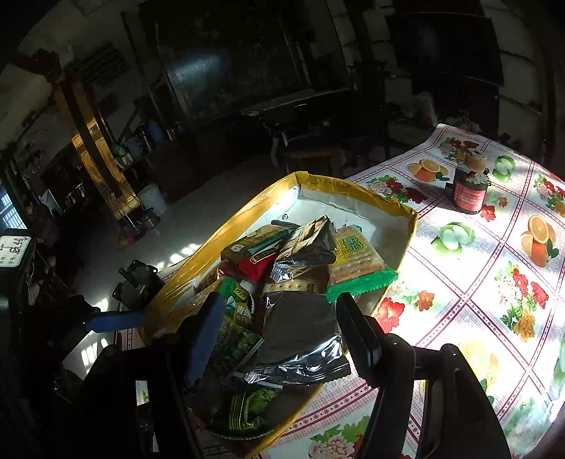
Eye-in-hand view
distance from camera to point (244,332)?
Approx. 15.3 cm.

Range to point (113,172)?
Approx. 202.4 cm.

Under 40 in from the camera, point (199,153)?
Nope.

